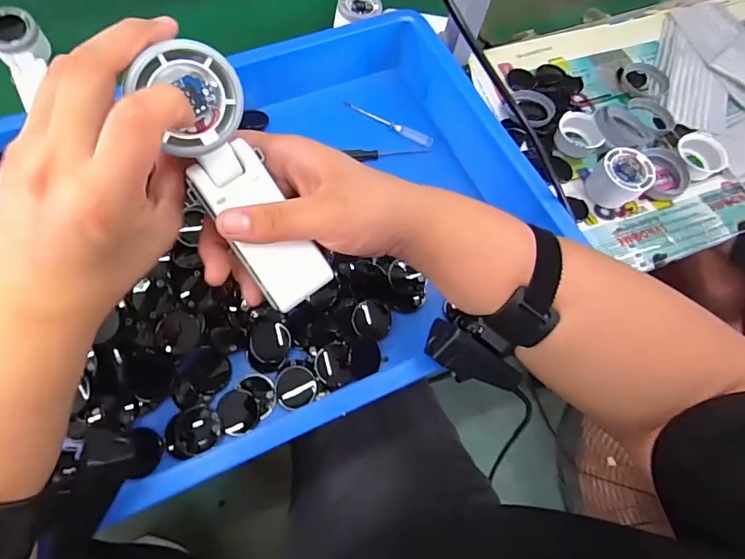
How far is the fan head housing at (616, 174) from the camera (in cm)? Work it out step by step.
Edge pixels: (644, 154), (594, 204)
Physical span across the line of sight ≈ 8.0 cm
Span in pixels = √((644 − 594)² + (204 − 154)²) = 71 px
Focal length ≈ 470 px
Distance = focal length × physical span / span in pixels = 470 × 8.0 / 71 = 53.0 cm
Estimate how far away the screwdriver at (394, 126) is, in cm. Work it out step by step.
Edge pixels: (346, 101), (432, 144)
Physical span across the line of sight ≈ 11.6 cm
Span in pixels = √((432 − 346)² + (144 − 101)²) = 96 px
Distance = focal length × physical span / span in pixels = 470 × 11.6 / 96 = 56.8 cm
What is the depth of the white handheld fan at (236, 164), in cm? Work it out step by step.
Edge pixels: (154, 44), (323, 287)
Physical span across the line of sight ≈ 17.1 cm
Span in pixels = √((323 − 154)² + (287 − 44)²) = 296 px
Distance = focal length × physical span / span in pixels = 470 × 17.1 / 296 = 27.2 cm
